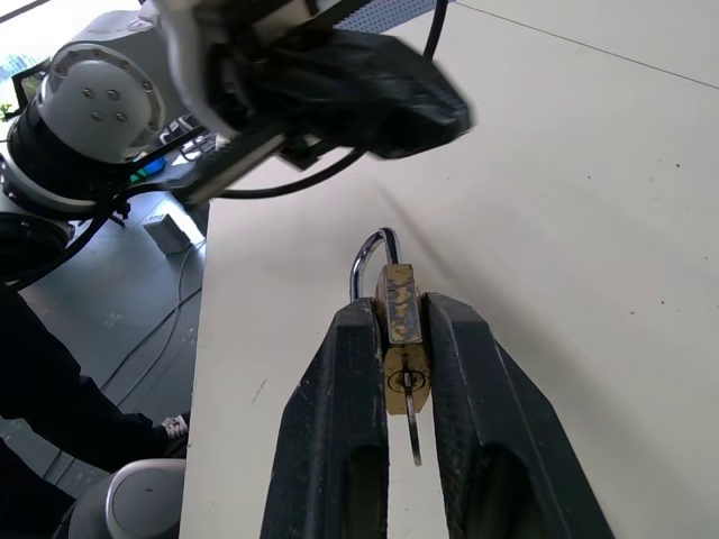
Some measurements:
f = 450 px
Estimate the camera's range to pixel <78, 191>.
24.5 cm.

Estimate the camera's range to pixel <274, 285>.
28.5 cm.

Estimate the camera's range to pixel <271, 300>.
27.7 cm.

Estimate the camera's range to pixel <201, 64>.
14.4 cm.

